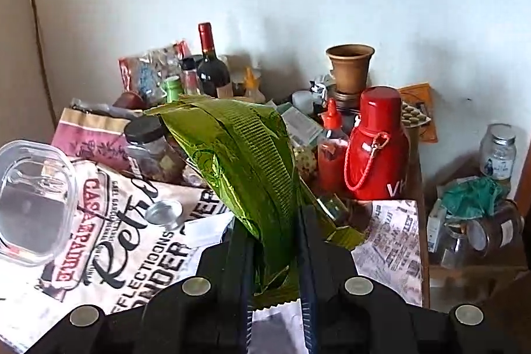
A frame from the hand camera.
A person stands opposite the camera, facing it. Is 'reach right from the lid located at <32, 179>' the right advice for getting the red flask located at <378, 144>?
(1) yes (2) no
2
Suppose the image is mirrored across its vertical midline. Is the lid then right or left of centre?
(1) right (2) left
1
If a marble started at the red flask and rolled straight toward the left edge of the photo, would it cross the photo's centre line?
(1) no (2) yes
2
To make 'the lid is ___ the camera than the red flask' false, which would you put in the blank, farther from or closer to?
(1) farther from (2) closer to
1
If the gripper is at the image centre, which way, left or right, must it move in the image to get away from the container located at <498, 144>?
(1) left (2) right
1
